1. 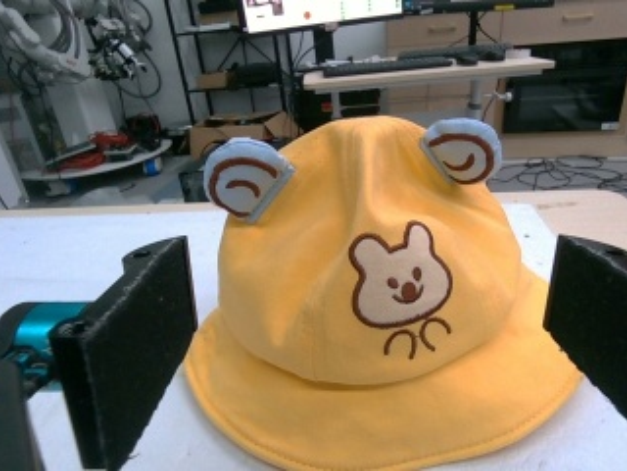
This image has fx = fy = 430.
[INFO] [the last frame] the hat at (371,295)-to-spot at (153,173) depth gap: 9 ft
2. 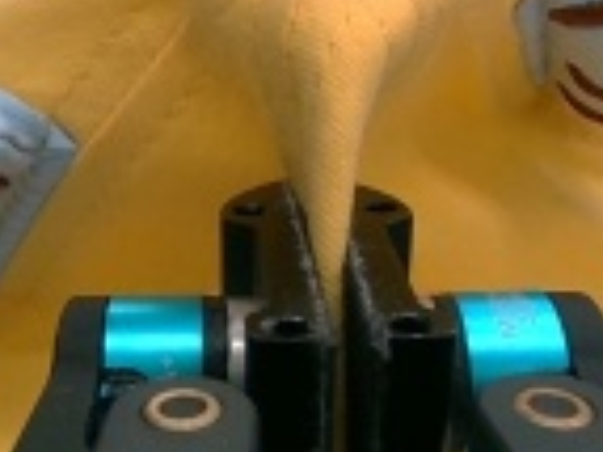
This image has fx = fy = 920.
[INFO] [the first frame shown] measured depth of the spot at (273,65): 10 ft
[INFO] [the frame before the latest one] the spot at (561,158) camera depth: 8 ft
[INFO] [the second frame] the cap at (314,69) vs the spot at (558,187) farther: The spot at (558,187)
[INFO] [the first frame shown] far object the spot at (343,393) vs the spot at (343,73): The spot at (343,73)
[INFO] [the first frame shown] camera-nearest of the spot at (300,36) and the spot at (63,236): The spot at (63,236)
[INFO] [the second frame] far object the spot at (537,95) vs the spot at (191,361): The spot at (537,95)
